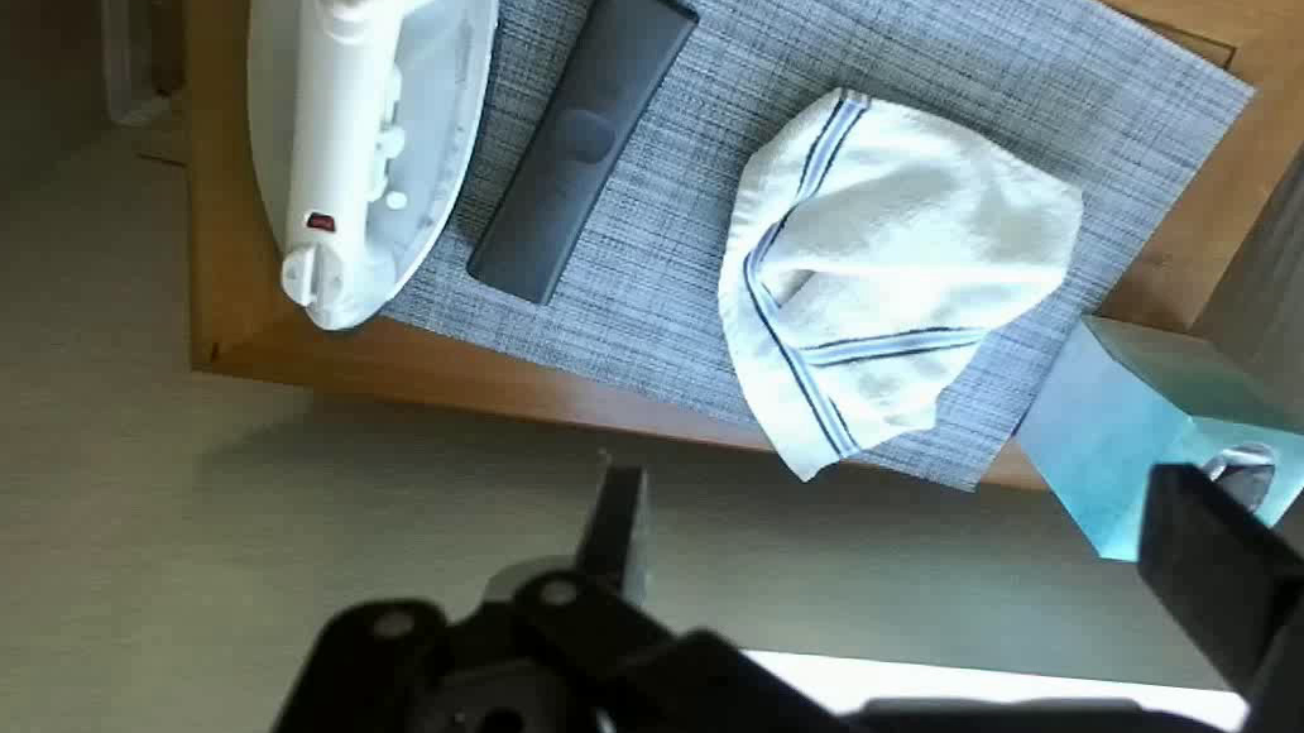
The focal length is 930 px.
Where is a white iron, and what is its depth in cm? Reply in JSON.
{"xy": [372, 39], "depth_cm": 36.7}
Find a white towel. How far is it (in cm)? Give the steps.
Position in the image: (900, 225)
Edge pixels: (747, 397), (980, 136)
Span in the image = √((980 − 747)² + (397 − 136)²) = 350 px
Real span ≈ 21.6 cm
Distance = focal length × real span / span in the image = 930 × 21.6 / 350 = 57.4 cm
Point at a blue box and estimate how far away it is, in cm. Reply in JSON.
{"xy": [1147, 402], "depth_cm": 56.8}
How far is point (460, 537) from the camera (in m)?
0.622
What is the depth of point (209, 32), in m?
0.468
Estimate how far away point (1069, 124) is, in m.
0.569
